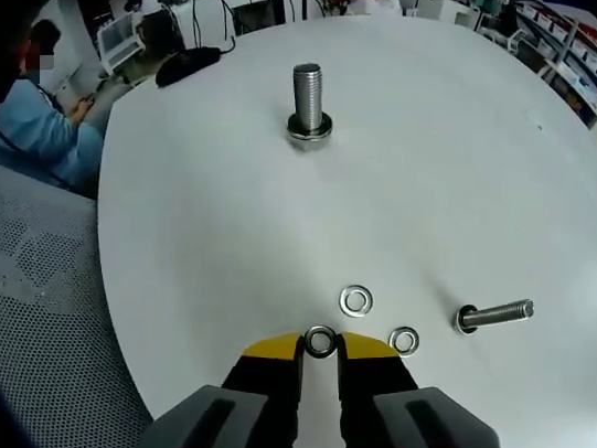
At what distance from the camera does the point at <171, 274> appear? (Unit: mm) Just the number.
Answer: 143
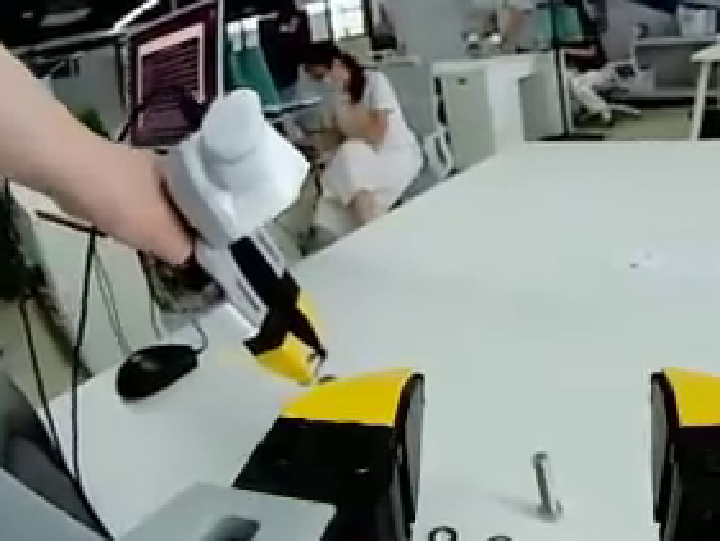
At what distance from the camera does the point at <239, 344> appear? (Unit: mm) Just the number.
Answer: 675
